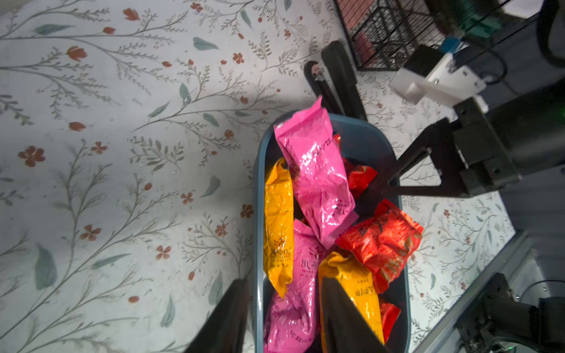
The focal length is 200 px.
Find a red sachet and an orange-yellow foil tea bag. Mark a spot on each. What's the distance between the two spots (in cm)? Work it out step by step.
Red sachet: pixel (383, 240), depth ≈ 17.6 cm
Orange-yellow foil tea bag: pixel (277, 237), depth ≈ 15.9 cm
Gap across the image ≈ 9.4 cm
Depth gap = 17.6 − 15.9 = 1.7 cm
Straight-line distance = √(gap across the image² + depth gap²) = √(9.4² + 1.7²) = 9.6 cm
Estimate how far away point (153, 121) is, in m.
0.218
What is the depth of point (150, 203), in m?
0.202
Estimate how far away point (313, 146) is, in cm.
16.7
